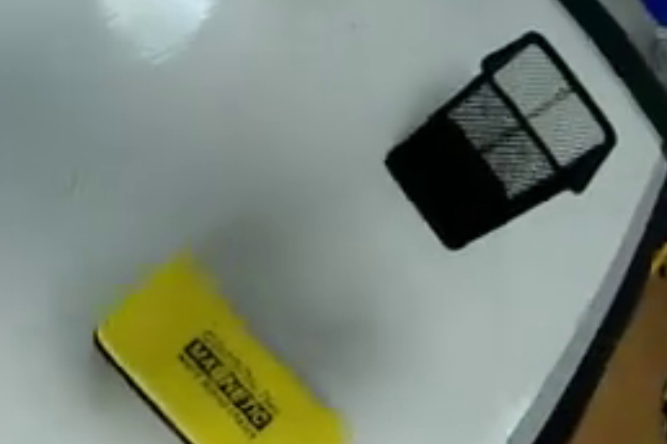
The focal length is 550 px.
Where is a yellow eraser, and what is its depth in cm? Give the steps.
Position in the image: (174, 339)
Edges: (178, 431), (267, 348)
Apparent span = √((267 - 178)² + (431 - 348)²) = 122 px
Real span ≈ 5.0 cm
Distance = focal length × real span / apparent span = 550 × 5.0 / 122 = 22.5 cm
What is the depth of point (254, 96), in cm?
29.9
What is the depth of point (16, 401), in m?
0.205
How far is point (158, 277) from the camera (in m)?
0.218
